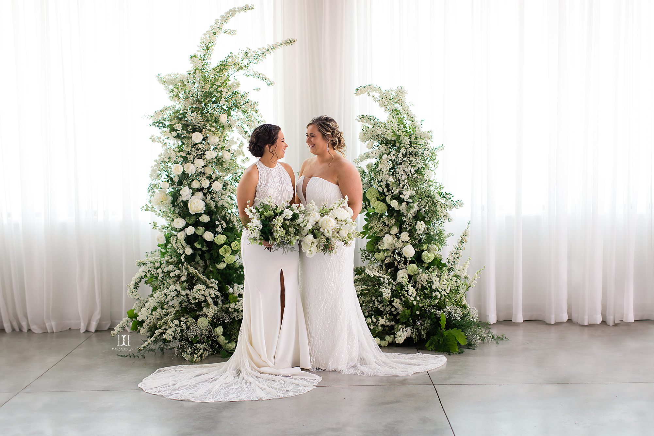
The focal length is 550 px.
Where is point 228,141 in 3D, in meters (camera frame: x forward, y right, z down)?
(4.34, -0.78, -0.60)

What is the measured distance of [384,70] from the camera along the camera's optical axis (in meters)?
5.16

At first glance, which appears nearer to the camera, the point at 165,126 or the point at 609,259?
the point at 165,126

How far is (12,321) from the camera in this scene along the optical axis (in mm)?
5164

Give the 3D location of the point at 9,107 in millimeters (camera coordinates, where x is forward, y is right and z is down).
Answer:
(5098, -2943, -1020)

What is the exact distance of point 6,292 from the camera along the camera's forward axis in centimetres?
516

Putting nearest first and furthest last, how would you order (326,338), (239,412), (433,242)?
(239,412) < (326,338) < (433,242)

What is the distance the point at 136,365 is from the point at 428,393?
7.02 ft

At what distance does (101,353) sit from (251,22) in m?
3.16

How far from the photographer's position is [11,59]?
507cm

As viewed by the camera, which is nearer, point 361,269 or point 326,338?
point 326,338

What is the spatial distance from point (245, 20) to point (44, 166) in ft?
7.48

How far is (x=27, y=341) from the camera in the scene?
480 centimetres

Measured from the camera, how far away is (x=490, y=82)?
5062 mm

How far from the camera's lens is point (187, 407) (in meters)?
3.28

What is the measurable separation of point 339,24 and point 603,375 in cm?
364

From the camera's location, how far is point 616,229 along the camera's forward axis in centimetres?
521

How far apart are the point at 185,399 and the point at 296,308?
95cm

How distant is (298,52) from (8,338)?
369 centimetres

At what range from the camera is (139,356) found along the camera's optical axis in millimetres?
4316

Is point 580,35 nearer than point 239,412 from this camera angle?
No

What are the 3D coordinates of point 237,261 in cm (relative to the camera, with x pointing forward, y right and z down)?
(475, -77, 38)

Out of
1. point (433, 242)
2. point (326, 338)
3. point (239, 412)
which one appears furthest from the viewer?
point (433, 242)
